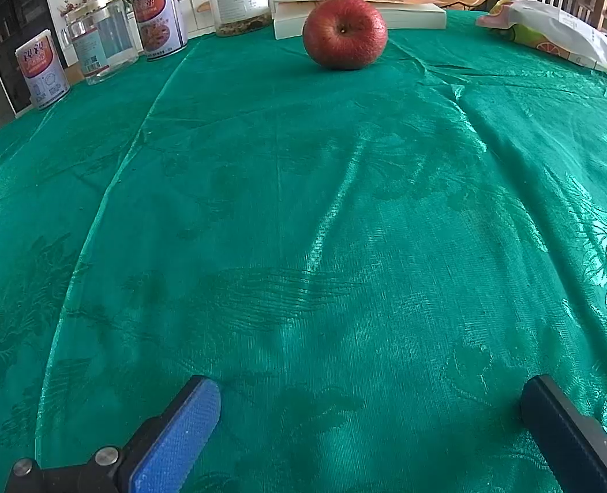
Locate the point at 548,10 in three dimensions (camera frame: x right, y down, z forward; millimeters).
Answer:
(280, -309, 290)

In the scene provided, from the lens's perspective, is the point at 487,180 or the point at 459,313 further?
the point at 487,180

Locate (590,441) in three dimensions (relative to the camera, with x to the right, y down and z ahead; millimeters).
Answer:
(66, 46, 54)

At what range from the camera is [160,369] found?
0.12 m

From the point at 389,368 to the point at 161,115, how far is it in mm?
270

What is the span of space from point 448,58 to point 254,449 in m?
0.34

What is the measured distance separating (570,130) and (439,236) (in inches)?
6.25

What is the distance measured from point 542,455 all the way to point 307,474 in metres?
0.08

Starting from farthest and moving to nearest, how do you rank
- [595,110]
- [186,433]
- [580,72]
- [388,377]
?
1. [580,72]
2. [595,110]
3. [388,377]
4. [186,433]

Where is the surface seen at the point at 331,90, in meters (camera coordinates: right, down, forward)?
(0.017, -0.116, 0.248)

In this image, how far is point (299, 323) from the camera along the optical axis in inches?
5.03

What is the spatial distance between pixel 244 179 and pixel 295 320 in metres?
0.09

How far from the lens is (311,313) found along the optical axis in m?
0.13

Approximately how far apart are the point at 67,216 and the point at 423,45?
0.35 m

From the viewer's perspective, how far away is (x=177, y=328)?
13.5cm

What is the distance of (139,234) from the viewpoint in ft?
0.58

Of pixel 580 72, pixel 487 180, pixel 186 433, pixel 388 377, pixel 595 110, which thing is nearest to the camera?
pixel 186 433

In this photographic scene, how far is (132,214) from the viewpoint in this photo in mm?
189

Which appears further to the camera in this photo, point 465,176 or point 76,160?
point 76,160

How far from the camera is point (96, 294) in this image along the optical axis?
0.15 meters

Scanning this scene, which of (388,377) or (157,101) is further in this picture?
(157,101)

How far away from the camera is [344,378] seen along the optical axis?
0.11m

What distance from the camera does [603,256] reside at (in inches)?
4.77
